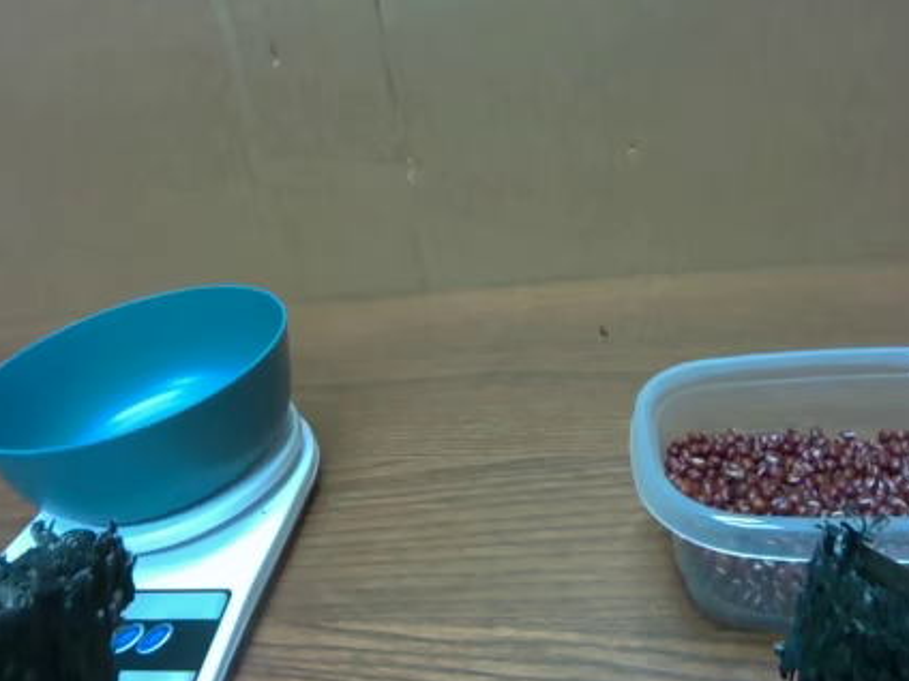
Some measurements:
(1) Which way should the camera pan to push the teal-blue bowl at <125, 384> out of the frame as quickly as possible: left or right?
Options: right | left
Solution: right
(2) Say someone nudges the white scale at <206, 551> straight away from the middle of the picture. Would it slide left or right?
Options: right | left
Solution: left
